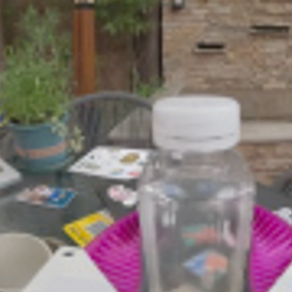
Q: What distance is there between the white cup at pixel [11, 254] and the potted plant at pixel [37, 95]? A rough figure will do.
A: 0.4 metres
Q: depth of the stone fireplace at pixel [264, 24]
A rough figure will do.
A: 2.8 metres
Q: Looking at this photo, is the potted plant at pixel [37, 95] farther from the camera than the white cup at pixel [11, 254]? Return a boolean.
A: True
Q: How far from the camera would you say the surface at [264, 102] is? A rough figure will do.
A: 3.1 metres
Q: Depth of the surface at [138, 157] from the viewer? A rough figure will do.
A: 0.7 metres
